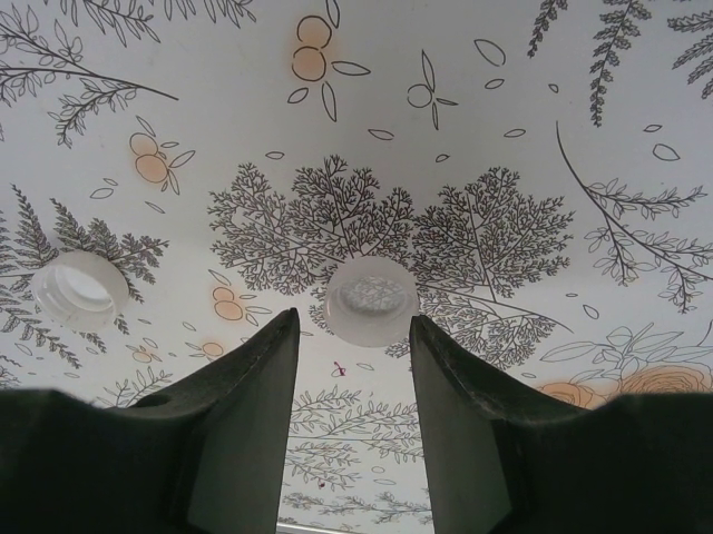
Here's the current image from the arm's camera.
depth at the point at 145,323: 0.178 m.
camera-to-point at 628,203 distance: 0.134 m.
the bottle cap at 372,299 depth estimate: 0.162 m.
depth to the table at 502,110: 0.122 m.
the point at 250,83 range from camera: 0.123 m.
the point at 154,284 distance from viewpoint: 0.166 m.
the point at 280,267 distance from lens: 0.157 m.
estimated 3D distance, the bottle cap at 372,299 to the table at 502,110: 0.077 m.
